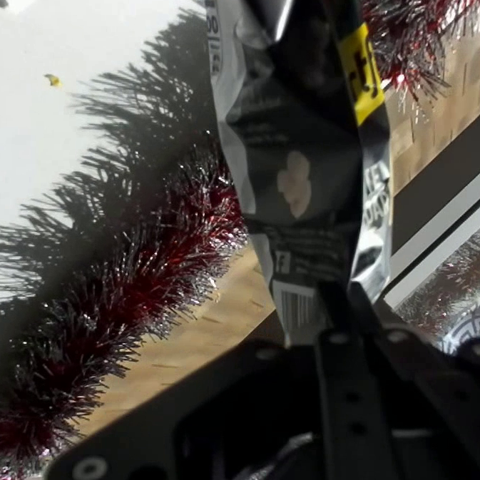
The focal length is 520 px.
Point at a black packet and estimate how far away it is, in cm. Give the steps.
Pixel: (297, 162)
Endpoints: (231, 171), (388, 148)
Apparent span = sqrt((388 - 231)^2 + (171 - 148)^2) = 159 px
Actual span: about 4.7 cm
Depth = focal length * actual span / apparent span = 520 * 4.7 / 159 = 15.4 cm
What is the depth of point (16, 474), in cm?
46.2
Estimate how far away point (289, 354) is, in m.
0.12
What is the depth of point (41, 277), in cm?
35.6
